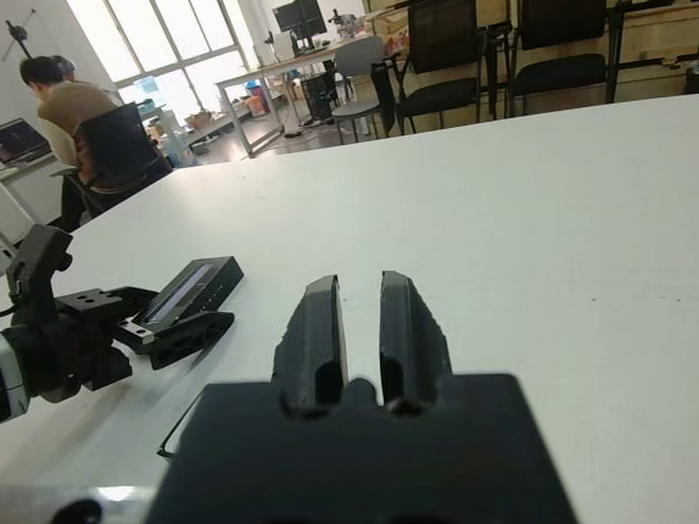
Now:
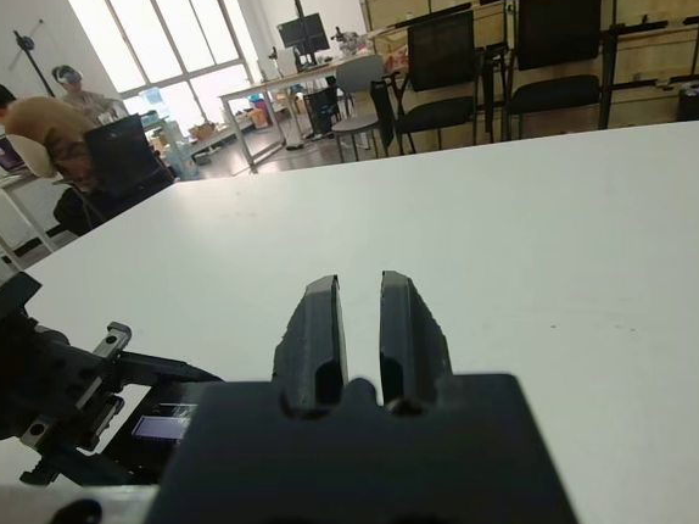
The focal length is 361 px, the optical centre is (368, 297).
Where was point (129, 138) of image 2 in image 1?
[128, 127]
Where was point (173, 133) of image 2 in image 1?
[170, 122]
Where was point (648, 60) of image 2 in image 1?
[654, 38]
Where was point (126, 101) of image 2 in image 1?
[121, 91]
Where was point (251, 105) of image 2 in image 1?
[248, 92]
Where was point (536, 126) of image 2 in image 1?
[541, 106]
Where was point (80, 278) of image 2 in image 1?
[80, 268]
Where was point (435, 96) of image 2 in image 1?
[437, 78]
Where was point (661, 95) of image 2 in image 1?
[668, 74]
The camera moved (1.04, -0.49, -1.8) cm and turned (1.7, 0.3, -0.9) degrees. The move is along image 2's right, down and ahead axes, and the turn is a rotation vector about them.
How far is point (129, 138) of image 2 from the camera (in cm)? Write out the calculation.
In image 1: (128, 127)
Lens distortion: small
With the camera's turn undone = (128, 127) rotated by (-1.7, -0.3, 0.9) degrees = (131, 136)
Parallax in x = 131 - 129 = 2 px, too small to triangulate
Estimated depth: about 200.0 cm
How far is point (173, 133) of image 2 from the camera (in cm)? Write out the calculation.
In image 1: (170, 122)
Lens distortion: small
With the camera's turn undone = (170, 122) rotated by (-1.7, -0.3, 0.9) degrees = (173, 132)
Parallax in y = 132 - 133 = -1 px, too small to triangulate
Estimated depth: about 330.3 cm
